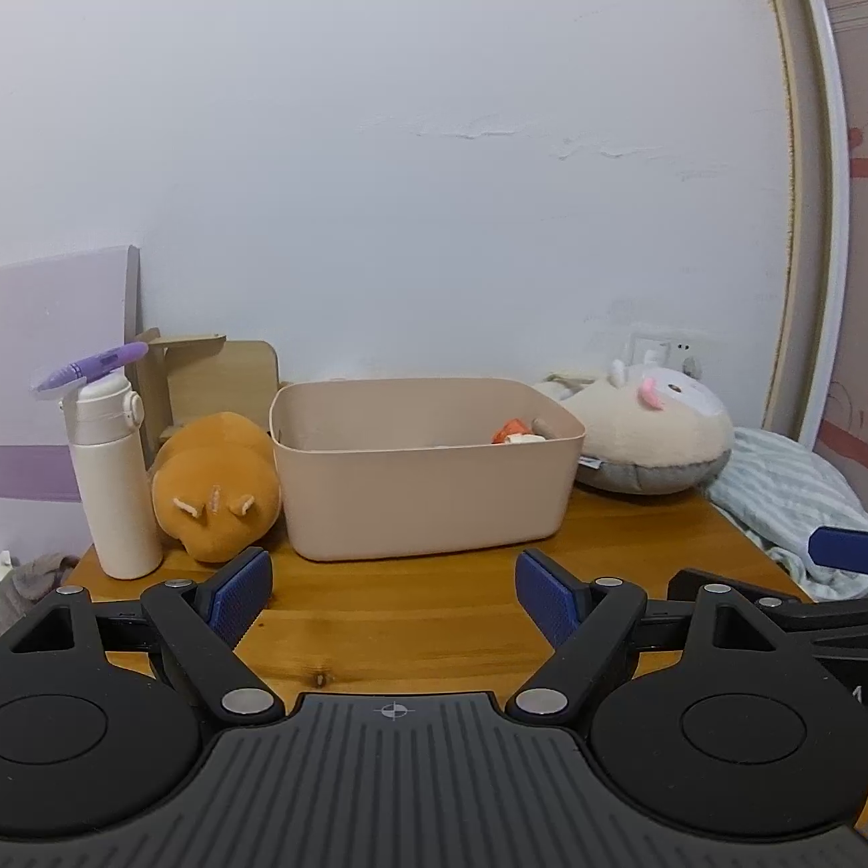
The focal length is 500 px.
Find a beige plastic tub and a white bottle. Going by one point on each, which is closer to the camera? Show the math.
Beige plastic tub: pixel (387, 468), depth: about 40.1 cm
White bottle: pixel (105, 411), depth: about 34.2 cm
Compare the depths: 34.2 < 40.1
Closer to the camera: white bottle
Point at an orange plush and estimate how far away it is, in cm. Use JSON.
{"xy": [216, 495], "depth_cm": 39.6}
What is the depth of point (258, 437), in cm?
47.2
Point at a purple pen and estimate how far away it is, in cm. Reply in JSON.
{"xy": [83, 372], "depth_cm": 33.4}
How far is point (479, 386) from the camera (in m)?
0.606
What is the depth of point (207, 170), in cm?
62.0
